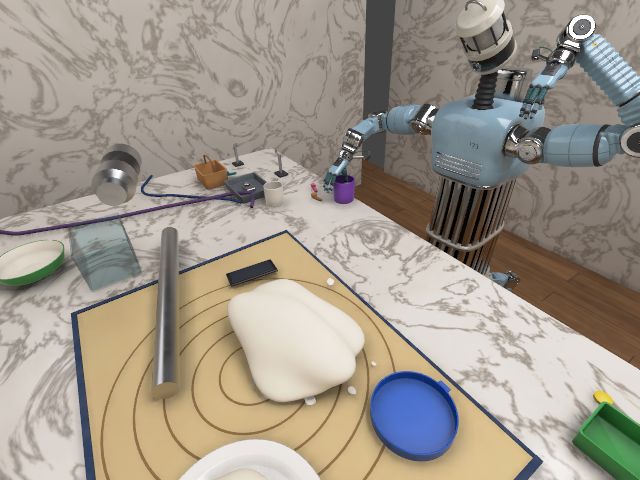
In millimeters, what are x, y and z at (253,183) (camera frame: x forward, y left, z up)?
(1634, 315, 267)

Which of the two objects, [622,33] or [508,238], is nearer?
[622,33]

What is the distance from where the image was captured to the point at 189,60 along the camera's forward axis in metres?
1.996

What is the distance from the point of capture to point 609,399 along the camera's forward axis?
71.2cm

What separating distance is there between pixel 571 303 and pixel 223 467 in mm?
2052

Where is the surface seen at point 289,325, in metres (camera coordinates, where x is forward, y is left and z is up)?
(0.774, 0.068, -0.192)

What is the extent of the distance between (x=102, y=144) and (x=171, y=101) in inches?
17.99

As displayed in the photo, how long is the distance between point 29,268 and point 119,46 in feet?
4.152

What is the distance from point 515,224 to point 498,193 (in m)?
1.298

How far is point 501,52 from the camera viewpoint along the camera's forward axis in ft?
3.493

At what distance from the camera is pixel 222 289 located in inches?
40.75

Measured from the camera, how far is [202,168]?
1690mm

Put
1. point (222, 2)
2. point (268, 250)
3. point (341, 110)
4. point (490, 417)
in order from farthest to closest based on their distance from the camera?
point (341, 110) > point (222, 2) > point (268, 250) > point (490, 417)

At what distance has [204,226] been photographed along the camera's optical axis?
4.422ft

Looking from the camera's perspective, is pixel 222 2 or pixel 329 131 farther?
pixel 329 131

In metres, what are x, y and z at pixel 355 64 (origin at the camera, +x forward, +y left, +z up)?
(2.622, -0.269, 1.332)

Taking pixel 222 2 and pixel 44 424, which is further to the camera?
pixel 222 2

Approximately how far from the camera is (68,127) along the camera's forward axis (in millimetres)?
1827

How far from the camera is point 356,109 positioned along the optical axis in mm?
2822

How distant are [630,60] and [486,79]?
3.628ft

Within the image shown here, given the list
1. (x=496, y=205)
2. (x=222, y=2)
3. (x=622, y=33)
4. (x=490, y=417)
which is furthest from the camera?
(x=222, y=2)

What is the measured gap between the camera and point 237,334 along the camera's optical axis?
2.651ft

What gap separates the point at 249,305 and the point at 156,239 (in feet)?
2.143
